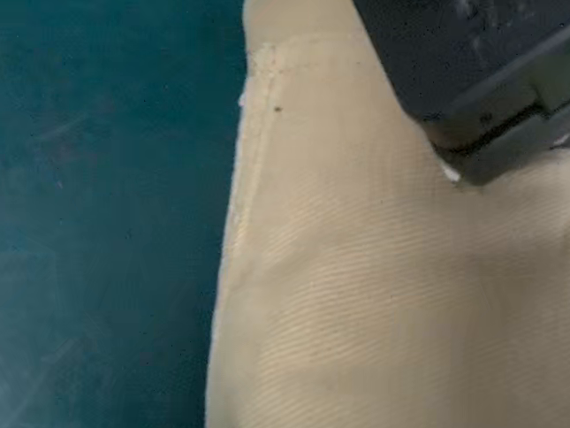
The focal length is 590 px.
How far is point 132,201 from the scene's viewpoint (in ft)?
0.634

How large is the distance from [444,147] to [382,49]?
2.0 centimetres

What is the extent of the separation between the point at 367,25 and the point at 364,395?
0.213 feet

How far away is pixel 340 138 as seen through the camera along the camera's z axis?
0.466 feet

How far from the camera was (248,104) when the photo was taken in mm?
163

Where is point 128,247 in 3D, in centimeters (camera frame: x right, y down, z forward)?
(-4.3, 0.9, 19.1)

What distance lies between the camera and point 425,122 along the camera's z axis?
9.7 cm

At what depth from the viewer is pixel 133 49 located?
0.199m

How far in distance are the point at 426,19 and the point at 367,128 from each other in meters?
0.044

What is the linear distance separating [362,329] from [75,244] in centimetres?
9.9

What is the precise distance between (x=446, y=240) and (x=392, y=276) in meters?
0.013

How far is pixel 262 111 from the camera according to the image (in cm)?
15.7

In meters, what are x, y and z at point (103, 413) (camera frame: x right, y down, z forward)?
(-0.047, 0.051, 0.184)

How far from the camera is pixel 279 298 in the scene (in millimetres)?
132

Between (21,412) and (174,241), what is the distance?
0.056 m

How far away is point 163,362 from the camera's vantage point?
190 mm

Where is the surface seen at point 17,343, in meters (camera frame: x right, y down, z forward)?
(-0.067, 0.031, 0.180)

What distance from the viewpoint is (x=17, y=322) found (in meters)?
0.181
